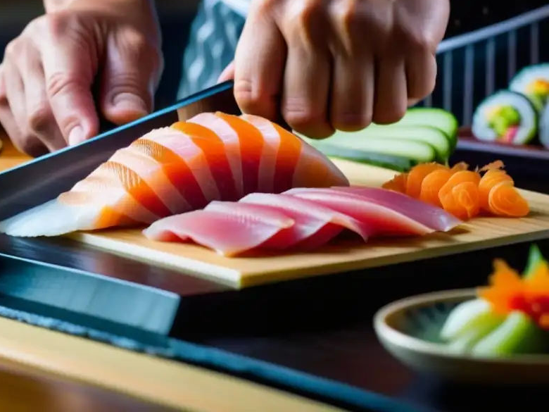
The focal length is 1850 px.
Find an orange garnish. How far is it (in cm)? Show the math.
Pixel: (462, 189)
Opposite edges: (381, 184), (527, 202)
Apparent span = sqrt((527 - 381)^2 + (202 - 184)^2) = 147 px
True span: about 6.7 cm
Depth = focal length * true span / apparent span = 1850 * 6.7 / 147 = 84.3 cm
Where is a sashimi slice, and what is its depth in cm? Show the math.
Pixel: (381, 208)
Opposite edges: (286, 191), (460, 223)
Apparent span = sqrt((460 - 286)^2 + (223 - 191)^2) = 177 px
True span: about 7.7 cm
Depth = focal length * true span / apparent span = 1850 * 7.7 / 177 = 80.5 cm
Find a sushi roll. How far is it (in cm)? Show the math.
Pixel: (506, 118)
Opposite edges: (471, 120), (538, 117)
Apparent span = sqrt((538 - 471)^2 + (120 - 117)^2) = 67 px
True span: about 4.7 cm
Depth = focal length * true span / apparent span = 1850 * 4.7 / 67 = 129.8 cm
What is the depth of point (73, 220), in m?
0.813
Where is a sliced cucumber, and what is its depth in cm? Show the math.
Pixel: (376, 151)
Opposite edges: (307, 141), (436, 157)
Apparent span = sqrt((436 - 307)^2 + (157 - 141)^2) = 130 px
True span: about 6.9 cm
Depth = focal length * true span / apparent span = 1850 * 6.9 / 130 = 98.2 cm
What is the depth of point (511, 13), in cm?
109.8
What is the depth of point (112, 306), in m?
0.747
